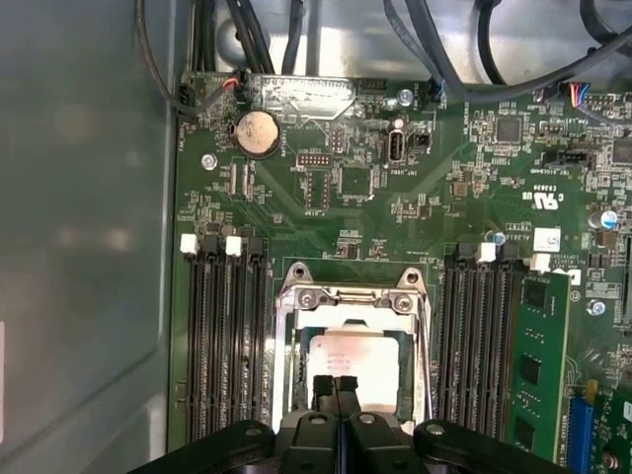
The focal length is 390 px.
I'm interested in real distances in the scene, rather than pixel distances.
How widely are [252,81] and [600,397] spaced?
0.223 metres

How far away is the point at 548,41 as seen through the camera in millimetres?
203

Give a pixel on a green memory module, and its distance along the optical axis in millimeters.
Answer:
(543, 365), 169 millimeters

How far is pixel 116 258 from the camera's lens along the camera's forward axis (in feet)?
0.471

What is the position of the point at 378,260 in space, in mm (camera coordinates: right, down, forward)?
(32, 9, 193)

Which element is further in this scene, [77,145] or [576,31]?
[576,31]

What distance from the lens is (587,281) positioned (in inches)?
7.61

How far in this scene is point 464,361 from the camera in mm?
192

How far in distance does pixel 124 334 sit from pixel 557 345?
17.6 centimetres

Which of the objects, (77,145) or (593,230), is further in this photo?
(593,230)

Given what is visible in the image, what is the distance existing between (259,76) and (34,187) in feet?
0.399

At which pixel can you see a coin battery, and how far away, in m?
(259,133), 0.186 m

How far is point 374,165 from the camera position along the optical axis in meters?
0.192

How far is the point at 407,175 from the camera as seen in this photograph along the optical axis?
7.56 inches

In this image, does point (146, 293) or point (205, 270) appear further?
point (205, 270)

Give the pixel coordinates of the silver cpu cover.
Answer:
(351,299)

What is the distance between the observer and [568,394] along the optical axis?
19.5cm

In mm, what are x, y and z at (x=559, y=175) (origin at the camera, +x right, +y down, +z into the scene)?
(121, -33, 192)

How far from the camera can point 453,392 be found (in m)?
0.193

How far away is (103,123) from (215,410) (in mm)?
140
